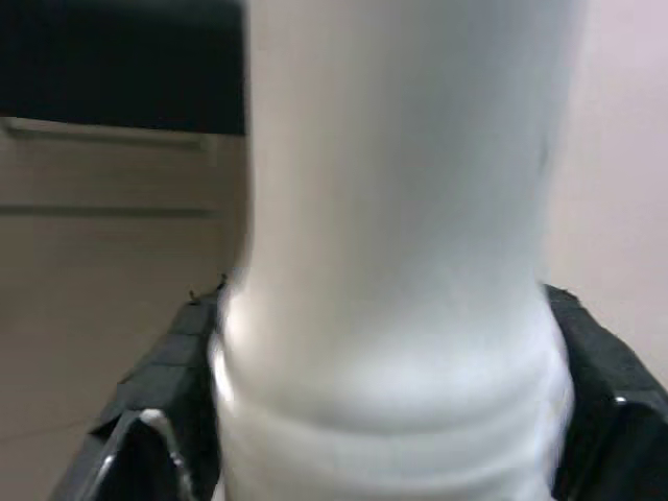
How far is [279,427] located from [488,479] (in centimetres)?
2.9

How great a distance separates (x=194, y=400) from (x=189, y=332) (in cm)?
1.3

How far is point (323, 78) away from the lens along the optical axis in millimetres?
67

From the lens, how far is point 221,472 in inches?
2.62

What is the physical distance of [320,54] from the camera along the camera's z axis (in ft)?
0.217

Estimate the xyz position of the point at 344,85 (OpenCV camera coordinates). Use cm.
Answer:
(0.1, -2.5, 6.6)

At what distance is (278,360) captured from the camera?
60 mm

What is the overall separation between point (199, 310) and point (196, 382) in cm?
1.6

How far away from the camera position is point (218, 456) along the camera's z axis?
0.224 feet

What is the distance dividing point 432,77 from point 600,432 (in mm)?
57

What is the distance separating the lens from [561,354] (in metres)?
0.067

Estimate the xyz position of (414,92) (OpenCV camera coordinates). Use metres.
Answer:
(0.012, -0.024, 0.065)

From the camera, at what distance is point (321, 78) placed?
0.219ft

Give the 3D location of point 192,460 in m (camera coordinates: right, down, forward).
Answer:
(-0.021, 0.031, 0.063)

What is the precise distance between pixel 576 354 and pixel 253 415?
0.051m

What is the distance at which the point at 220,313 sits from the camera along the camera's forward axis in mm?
77

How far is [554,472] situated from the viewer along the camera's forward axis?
0.211ft
